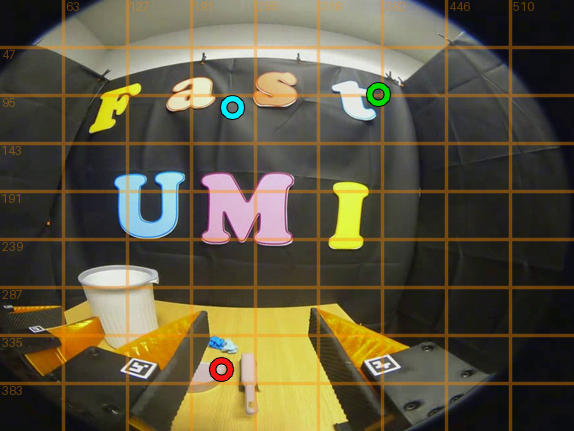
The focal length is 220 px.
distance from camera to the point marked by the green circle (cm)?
I'd say 85.3cm.
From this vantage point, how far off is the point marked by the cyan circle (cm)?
73.6cm or so.
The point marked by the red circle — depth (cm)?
The depth is 33.5cm.
